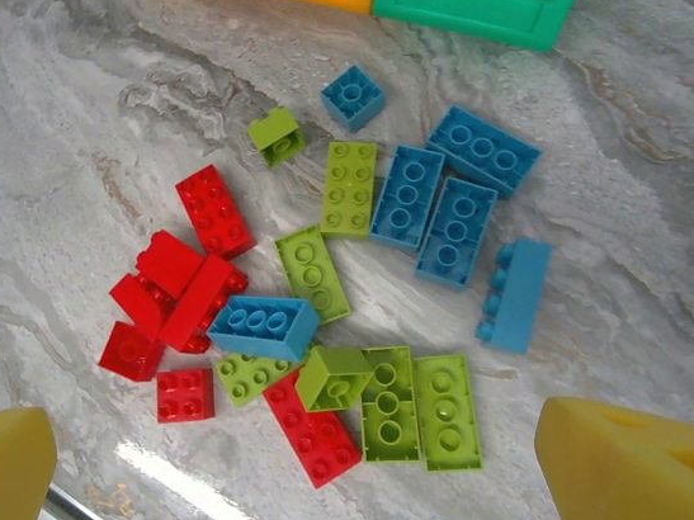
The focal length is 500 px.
### In the direction the fingers point, how far is the loose bricks ahead of the jaws? Round it. Write numbers in words.
Twenty-one centimetres

### How far apart sideways are the gripper tips and the loose bricks, and in what direction? Round it. Write numbers in words.
Right by two centimetres

